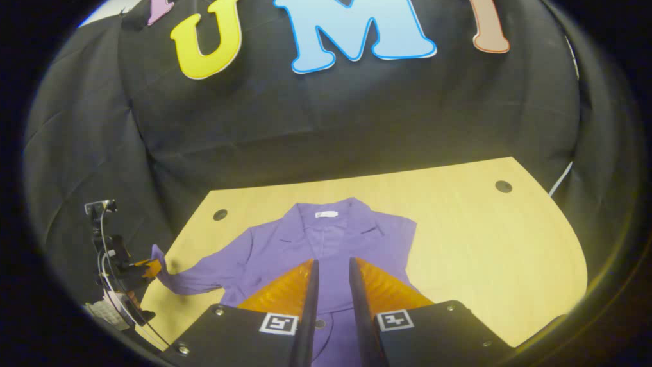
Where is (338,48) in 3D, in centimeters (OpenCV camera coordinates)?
(2.7, -36.3, 39.4)

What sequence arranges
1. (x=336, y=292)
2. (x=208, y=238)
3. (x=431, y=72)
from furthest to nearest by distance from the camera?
(x=208, y=238)
(x=431, y=72)
(x=336, y=292)

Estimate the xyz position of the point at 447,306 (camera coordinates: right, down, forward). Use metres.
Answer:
(0.056, 0.066, 0.068)

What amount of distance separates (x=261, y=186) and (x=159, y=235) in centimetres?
68.9

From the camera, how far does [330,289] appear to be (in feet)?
1.028

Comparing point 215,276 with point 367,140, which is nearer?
point 215,276

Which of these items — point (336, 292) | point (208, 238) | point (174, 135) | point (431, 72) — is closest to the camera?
point (336, 292)

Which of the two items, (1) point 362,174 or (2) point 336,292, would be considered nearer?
(2) point 336,292

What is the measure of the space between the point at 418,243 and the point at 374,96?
40.5 cm

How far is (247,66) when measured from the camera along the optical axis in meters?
0.459

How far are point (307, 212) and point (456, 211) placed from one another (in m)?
0.384

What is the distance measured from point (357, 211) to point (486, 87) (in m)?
0.536

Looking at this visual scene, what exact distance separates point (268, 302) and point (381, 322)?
0.060m

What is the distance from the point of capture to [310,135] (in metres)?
0.571

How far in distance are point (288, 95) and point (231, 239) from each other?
471 mm

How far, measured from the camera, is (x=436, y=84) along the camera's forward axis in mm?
411

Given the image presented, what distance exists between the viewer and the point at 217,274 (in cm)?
40.1

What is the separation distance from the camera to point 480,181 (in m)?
0.485

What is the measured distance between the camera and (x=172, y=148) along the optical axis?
66.7cm

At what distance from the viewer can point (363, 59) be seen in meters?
0.401

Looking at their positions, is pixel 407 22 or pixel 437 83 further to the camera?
pixel 437 83

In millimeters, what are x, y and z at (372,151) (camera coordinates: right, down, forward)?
(136, -106, 582)

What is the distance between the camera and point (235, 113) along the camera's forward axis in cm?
55.8
